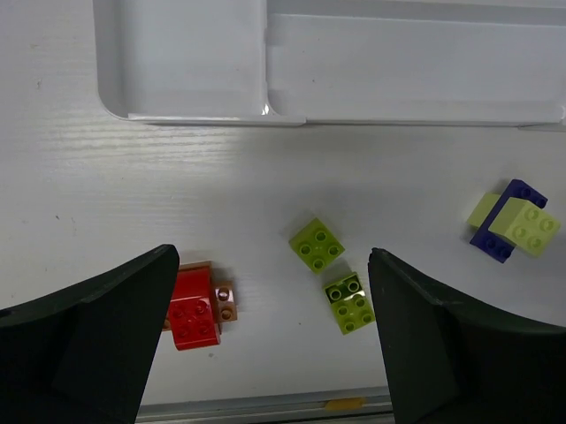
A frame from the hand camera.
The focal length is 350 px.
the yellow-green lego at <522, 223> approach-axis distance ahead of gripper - 8 cm
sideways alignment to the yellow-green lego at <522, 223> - 19 cm right
